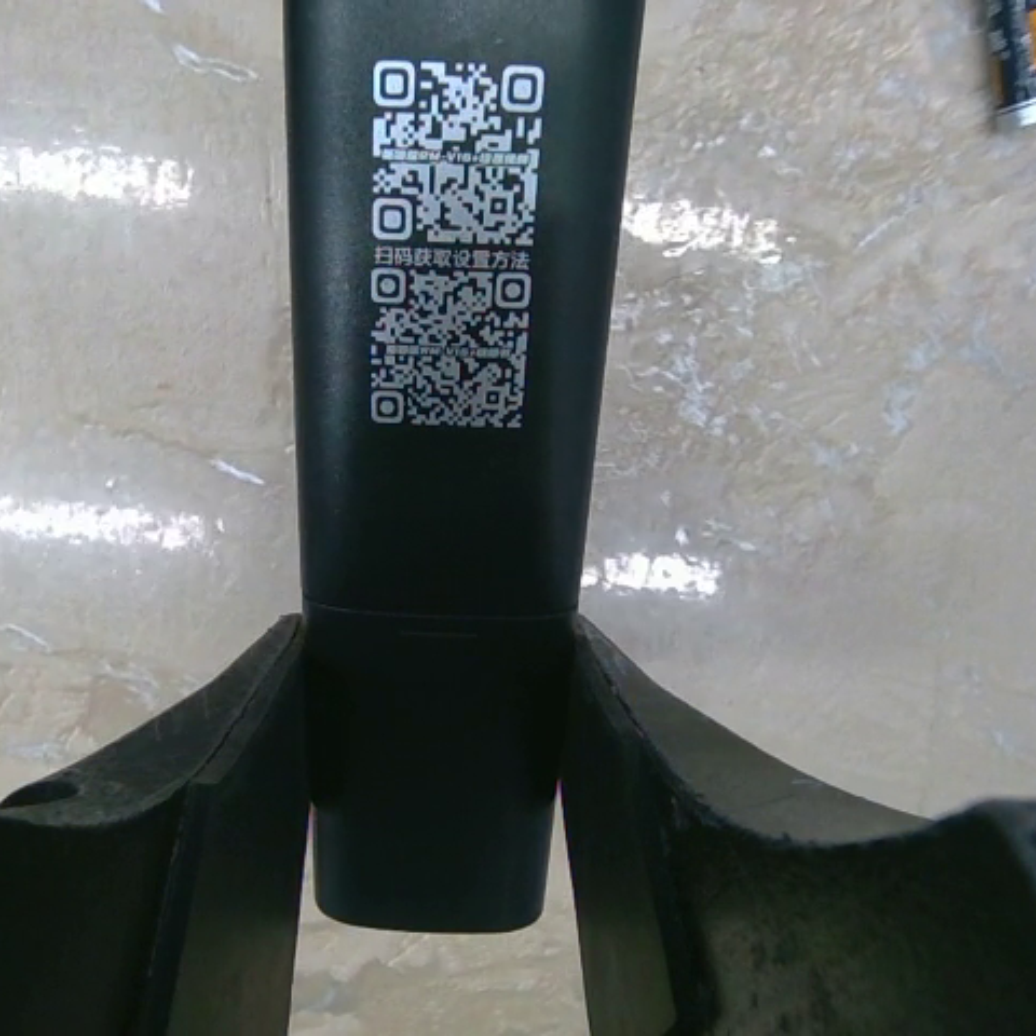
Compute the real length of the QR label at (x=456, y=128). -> 39 mm
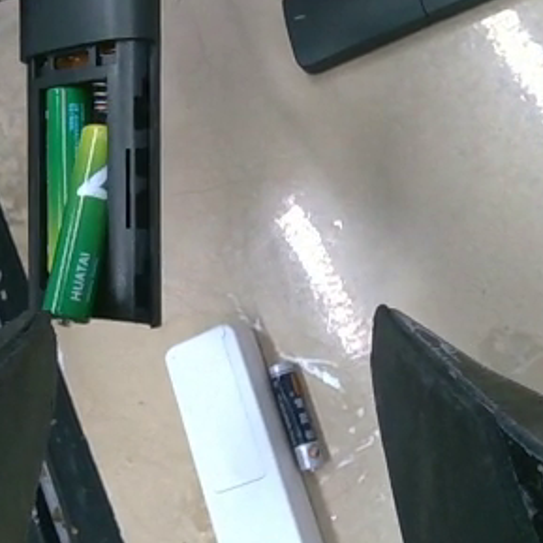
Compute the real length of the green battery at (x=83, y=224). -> 42 mm
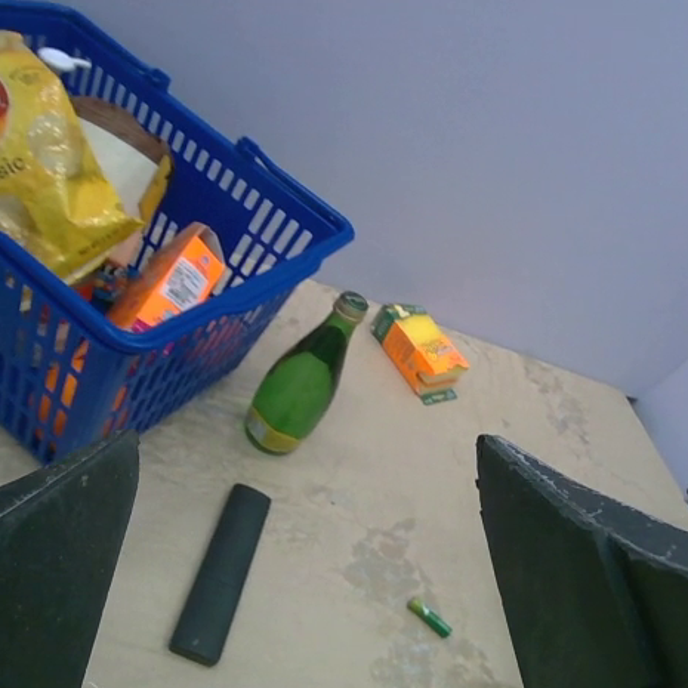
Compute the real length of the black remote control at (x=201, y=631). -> 147 mm
